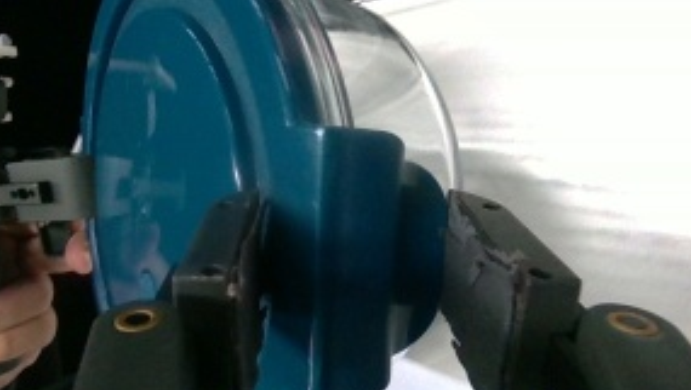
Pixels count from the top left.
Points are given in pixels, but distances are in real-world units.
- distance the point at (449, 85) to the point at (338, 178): 405 mm
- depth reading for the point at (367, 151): 91 mm
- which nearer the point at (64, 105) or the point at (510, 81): The point at (510, 81)
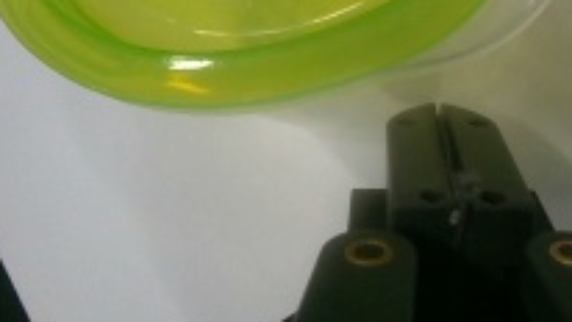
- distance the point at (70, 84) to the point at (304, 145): 76 mm
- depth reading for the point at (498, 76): 105 mm
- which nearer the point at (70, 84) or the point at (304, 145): The point at (304, 145)
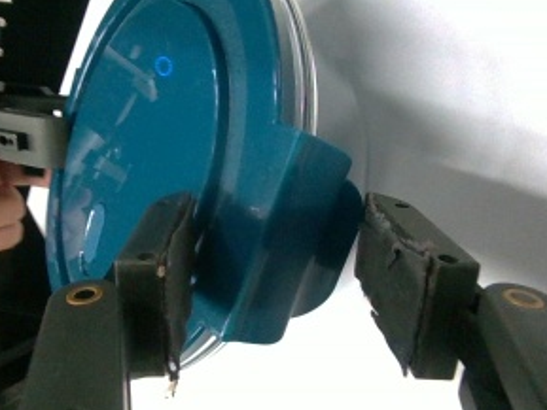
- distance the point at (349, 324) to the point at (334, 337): 8 mm
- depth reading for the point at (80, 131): 194 mm
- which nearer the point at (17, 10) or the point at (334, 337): The point at (334, 337)
